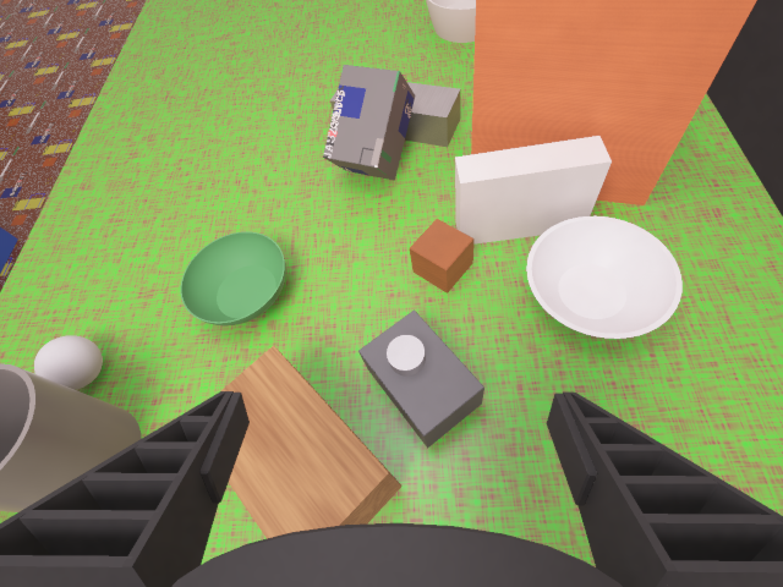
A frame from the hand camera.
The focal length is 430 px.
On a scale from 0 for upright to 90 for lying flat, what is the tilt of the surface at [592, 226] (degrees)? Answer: ~34 deg.
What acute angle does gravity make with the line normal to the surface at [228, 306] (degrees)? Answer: ~1 deg.
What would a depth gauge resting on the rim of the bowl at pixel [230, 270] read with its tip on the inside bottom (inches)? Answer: ~1 inch.
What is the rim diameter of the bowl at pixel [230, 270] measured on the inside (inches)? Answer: ~3 inches.
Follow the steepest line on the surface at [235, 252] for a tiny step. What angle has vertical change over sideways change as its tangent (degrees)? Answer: ~54 deg.
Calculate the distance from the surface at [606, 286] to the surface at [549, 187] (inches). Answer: ~3 inches.
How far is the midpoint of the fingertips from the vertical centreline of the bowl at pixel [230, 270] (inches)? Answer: ~8 inches.
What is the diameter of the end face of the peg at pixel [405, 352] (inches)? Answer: ~1 inch.
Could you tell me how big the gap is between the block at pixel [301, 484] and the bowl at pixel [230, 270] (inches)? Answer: ~2 inches.
